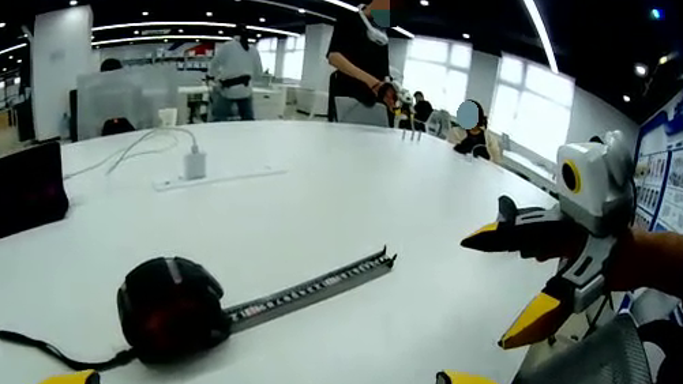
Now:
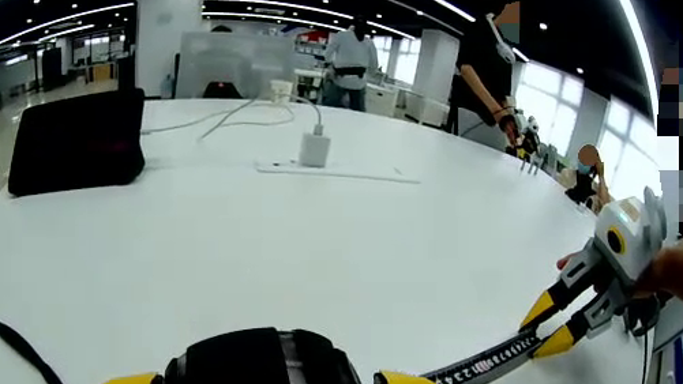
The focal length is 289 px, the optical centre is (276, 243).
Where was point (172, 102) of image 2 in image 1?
[79, 145]
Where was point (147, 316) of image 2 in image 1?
[98, 298]
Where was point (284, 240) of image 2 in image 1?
[178, 234]
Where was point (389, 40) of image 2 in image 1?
[274, 40]
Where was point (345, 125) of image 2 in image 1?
[223, 138]
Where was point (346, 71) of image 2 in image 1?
[232, 82]
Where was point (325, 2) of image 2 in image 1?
[208, 14]
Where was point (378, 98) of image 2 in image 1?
[265, 101]
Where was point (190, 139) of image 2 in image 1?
[98, 176]
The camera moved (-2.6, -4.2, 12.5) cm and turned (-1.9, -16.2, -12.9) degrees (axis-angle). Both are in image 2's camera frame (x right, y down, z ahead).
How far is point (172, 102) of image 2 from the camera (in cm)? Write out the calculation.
Same point in image 1: (79, 145)
Lens distortion: too large to triangulate
Depth by eye ≈ 82.7 cm
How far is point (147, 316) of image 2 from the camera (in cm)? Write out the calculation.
Same point in image 1: (98, 298)
Lens distortion: too large to triangulate
Depth by eye ≈ 20.4 cm
